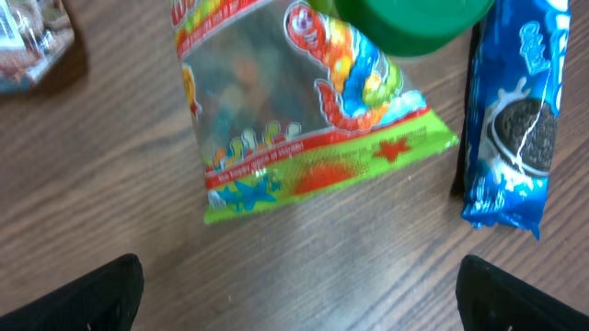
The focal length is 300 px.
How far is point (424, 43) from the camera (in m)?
0.12
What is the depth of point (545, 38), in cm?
17.2
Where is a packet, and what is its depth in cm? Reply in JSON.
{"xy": [314, 118], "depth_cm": 15.1}
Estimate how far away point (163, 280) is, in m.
0.19
